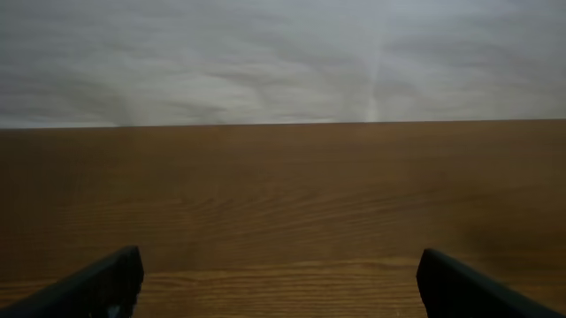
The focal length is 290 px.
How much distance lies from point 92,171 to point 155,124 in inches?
7.79

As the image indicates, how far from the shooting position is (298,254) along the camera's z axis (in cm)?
32.1

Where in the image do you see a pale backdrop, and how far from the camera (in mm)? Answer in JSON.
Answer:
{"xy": [283, 53], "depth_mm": 578}

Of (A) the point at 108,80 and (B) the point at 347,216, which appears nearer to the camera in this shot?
(B) the point at 347,216

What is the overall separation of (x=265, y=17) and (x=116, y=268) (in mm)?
551

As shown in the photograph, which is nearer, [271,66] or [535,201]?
[535,201]

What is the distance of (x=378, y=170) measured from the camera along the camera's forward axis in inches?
18.81

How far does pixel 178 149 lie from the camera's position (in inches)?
21.01

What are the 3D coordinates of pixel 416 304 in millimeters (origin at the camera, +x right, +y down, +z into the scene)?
(132, 136, 268)

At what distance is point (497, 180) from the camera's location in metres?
0.454

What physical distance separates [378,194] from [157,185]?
331mm

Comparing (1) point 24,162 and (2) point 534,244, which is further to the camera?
(1) point 24,162

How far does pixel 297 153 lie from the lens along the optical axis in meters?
0.528

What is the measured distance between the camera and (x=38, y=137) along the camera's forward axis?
0.570 m

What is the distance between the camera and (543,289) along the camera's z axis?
0.282 metres

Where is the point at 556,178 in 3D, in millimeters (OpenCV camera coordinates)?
(453, 31, 460)

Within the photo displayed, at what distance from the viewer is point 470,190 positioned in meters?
0.431

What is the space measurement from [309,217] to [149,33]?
459 mm
